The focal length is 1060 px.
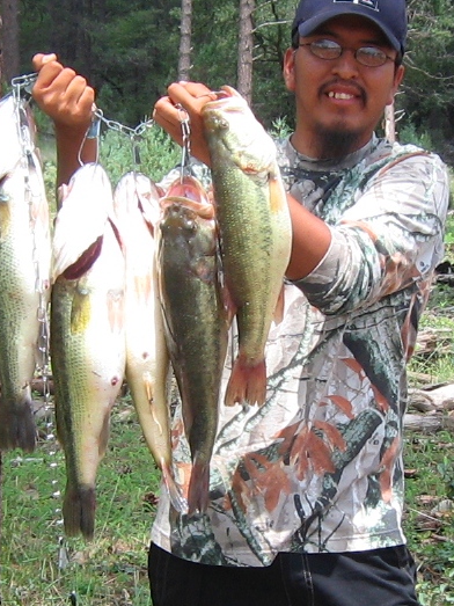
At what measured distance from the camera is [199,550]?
2380 millimetres

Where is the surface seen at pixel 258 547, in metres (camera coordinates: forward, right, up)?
(2.33, 0.07, -0.54)

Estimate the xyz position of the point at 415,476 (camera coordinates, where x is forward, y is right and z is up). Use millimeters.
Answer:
(5391, 959, -885)

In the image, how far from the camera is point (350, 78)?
7.88ft

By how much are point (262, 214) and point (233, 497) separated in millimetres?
862

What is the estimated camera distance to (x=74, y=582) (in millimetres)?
4245

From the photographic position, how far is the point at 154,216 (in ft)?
6.12

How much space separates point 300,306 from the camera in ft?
8.01

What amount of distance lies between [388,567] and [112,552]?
2.46 metres

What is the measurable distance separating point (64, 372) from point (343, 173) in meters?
0.99

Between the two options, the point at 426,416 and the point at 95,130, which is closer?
the point at 95,130

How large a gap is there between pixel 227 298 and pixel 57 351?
306 mm

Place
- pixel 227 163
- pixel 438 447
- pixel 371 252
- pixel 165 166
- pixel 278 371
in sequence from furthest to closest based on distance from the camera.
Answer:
pixel 165 166 → pixel 438 447 → pixel 278 371 → pixel 371 252 → pixel 227 163

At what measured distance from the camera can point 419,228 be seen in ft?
7.21

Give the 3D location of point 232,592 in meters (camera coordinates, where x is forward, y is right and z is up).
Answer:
(2.38, 0.01, -0.66)

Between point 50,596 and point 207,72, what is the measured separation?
3350cm

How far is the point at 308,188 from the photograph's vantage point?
2.54m

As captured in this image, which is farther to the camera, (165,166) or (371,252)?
(165,166)

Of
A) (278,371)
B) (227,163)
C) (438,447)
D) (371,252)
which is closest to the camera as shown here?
(227,163)

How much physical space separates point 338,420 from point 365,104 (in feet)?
2.34

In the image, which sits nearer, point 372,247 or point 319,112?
point 372,247

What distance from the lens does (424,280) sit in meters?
2.40

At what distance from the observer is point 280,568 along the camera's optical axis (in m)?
2.34
